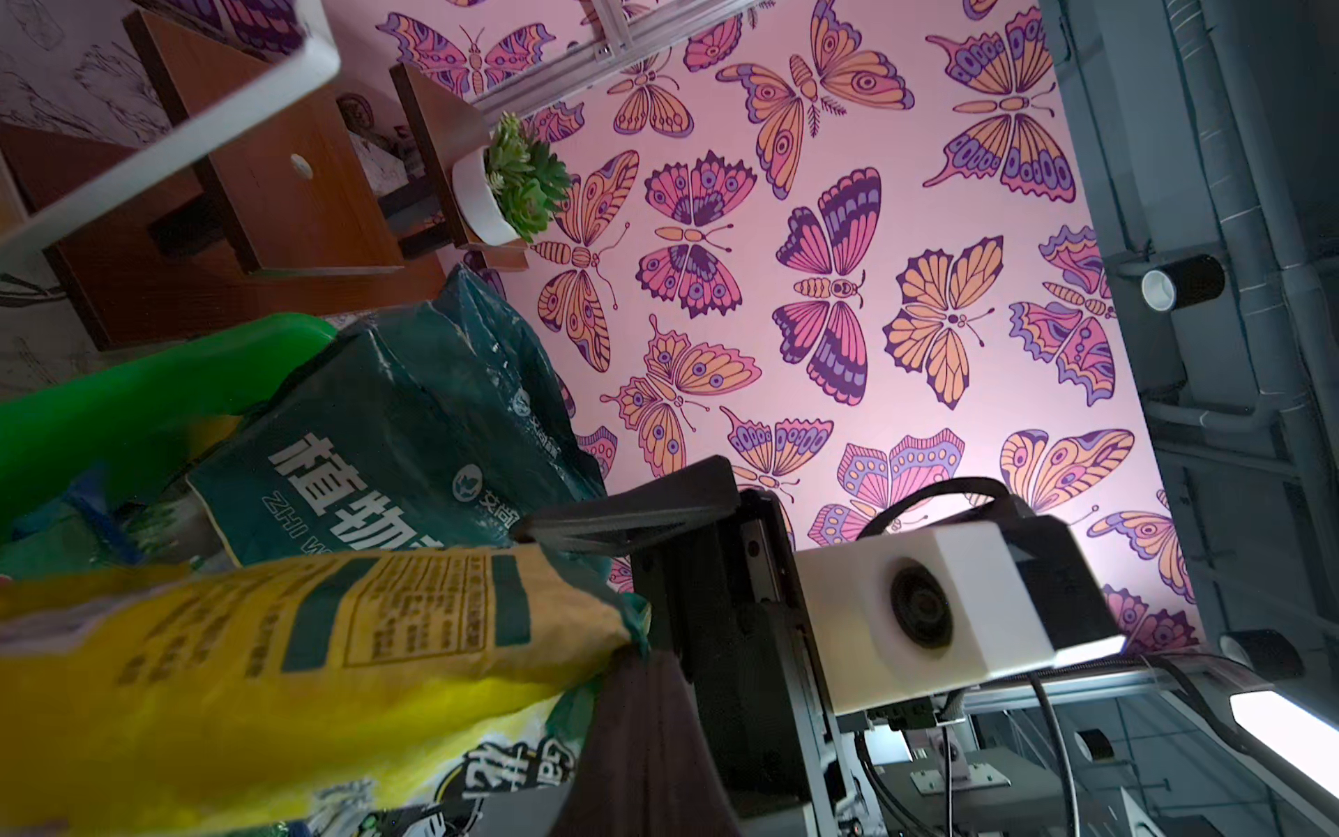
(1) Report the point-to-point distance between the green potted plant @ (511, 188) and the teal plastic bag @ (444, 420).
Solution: 11.0 inches
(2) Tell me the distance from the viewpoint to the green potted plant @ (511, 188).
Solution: 16.7 inches
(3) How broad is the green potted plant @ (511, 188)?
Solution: 4.3 inches
